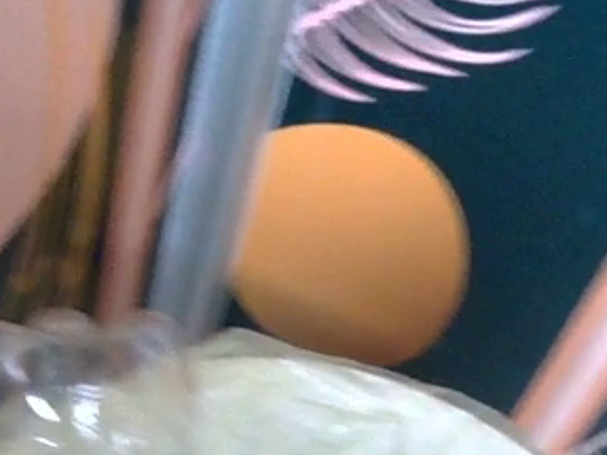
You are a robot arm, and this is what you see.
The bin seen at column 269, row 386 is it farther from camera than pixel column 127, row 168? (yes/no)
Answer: no
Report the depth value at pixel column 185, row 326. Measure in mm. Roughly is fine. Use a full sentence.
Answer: The scene depth at pixel column 185, row 326 is 597 mm.
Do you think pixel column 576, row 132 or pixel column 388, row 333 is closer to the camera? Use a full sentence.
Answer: Of pixel column 576, row 132 and pixel column 388, row 333, the camera is closer to pixel column 576, row 132.
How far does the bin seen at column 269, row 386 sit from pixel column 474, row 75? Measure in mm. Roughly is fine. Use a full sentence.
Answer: Measured point to point, pixel column 474, row 75 and the bin seen at column 269, row 386 are 224 mm apart.
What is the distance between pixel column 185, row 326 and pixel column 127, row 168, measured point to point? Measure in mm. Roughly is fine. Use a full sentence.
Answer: The real-world distance between pixel column 185, row 326 and pixel column 127, row 168 is approximately 172 mm.
